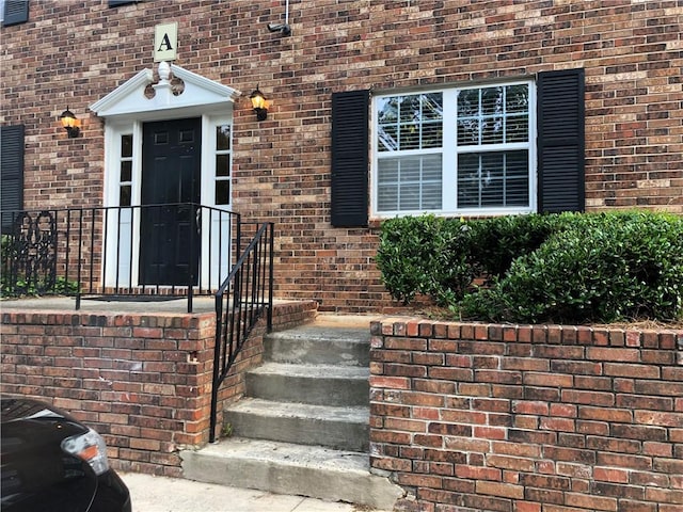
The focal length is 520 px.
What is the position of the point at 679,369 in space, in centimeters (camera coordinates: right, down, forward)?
(164, 55, 252)

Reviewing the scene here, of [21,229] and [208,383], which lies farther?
[21,229]

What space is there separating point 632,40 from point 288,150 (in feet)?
11.5

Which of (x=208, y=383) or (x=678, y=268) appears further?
(x=208, y=383)

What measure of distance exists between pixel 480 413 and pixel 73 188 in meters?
5.75

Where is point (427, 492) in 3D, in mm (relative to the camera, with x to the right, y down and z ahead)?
(479, 1317, 2883)

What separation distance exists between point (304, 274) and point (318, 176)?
42.4 inches

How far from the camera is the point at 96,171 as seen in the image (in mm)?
6379

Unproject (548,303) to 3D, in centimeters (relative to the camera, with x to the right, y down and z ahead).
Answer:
(112, 26, 282)

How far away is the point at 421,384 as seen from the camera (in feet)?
9.64

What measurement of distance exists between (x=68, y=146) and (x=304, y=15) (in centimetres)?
338

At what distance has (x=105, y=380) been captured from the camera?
3.60 m

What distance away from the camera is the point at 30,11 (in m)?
6.83

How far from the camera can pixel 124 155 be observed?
21.5 feet

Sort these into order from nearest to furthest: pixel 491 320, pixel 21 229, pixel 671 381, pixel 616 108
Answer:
pixel 671 381 < pixel 491 320 < pixel 616 108 < pixel 21 229

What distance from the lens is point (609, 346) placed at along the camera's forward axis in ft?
8.57

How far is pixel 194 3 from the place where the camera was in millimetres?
6156

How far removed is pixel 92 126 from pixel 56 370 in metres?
3.79

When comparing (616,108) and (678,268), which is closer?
(678,268)

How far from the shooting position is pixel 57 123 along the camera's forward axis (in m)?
6.61

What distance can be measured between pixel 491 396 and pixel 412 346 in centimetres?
50

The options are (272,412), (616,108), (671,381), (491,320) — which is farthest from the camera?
(616,108)

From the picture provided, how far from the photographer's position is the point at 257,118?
19.1 ft
